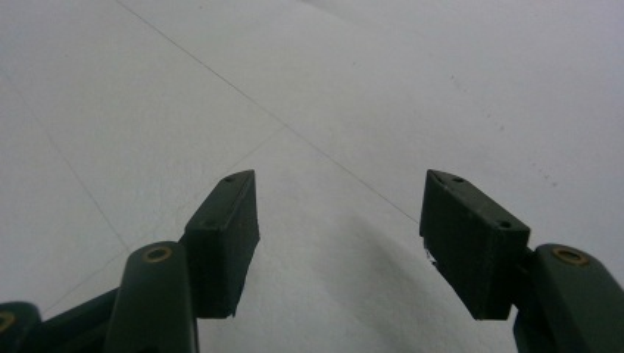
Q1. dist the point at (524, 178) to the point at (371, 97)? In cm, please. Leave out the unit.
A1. 8.4

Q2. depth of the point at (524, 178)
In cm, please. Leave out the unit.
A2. 14.6

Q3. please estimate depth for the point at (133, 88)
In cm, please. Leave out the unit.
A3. 19.2

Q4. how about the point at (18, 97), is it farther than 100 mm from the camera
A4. Yes

